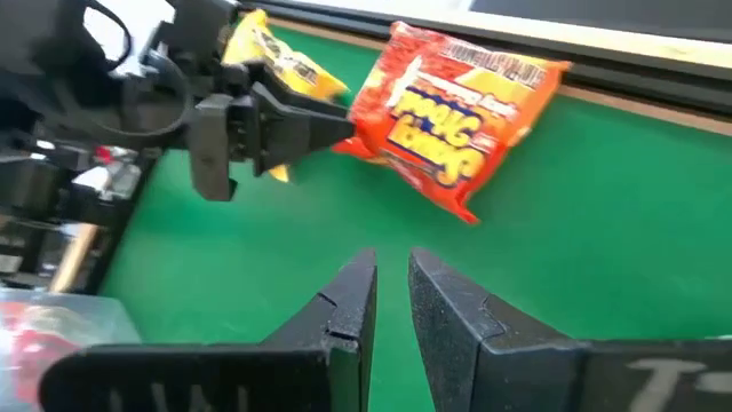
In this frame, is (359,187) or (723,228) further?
(359,187)

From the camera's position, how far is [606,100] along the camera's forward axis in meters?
0.229

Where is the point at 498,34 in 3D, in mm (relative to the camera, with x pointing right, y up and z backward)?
(96, 122, -264)

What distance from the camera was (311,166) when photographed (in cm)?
37.4

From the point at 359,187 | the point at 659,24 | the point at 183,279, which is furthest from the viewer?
the point at 183,279

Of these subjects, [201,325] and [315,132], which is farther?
[201,325]

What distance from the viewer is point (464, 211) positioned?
9.41 inches

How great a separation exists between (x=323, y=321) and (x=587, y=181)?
8.64 inches

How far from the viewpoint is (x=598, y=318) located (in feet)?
0.681

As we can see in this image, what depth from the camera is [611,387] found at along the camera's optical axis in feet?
0.116

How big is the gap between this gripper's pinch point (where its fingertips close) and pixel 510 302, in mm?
159

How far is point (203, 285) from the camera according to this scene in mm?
443

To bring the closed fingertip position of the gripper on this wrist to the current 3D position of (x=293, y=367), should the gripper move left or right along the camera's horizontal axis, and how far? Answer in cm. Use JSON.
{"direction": "left", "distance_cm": 1.7}

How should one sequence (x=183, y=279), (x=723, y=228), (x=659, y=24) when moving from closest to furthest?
(x=723, y=228) → (x=659, y=24) → (x=183, y=279)

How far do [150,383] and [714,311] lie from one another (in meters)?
0.244

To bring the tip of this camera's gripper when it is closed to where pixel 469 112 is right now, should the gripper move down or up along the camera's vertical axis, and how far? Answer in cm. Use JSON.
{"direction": "up", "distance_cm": 7.9}

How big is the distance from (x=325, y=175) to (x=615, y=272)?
245 millimetres

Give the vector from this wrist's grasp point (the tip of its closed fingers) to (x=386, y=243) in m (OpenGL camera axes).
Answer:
(0.007, -0.012, -0.193)

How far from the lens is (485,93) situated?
0.778ft

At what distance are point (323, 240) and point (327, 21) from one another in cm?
23.6

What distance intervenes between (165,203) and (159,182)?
0.158 feet

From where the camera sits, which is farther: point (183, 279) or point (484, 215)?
point (183, 279)

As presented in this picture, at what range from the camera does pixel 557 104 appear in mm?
246

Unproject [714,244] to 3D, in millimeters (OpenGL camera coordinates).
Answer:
(177, -20, -186)

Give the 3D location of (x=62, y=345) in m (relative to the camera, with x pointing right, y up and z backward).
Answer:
(-0.337, -0.156, -0.411)

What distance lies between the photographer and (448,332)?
2.92 inches

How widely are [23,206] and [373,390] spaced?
0.493 m
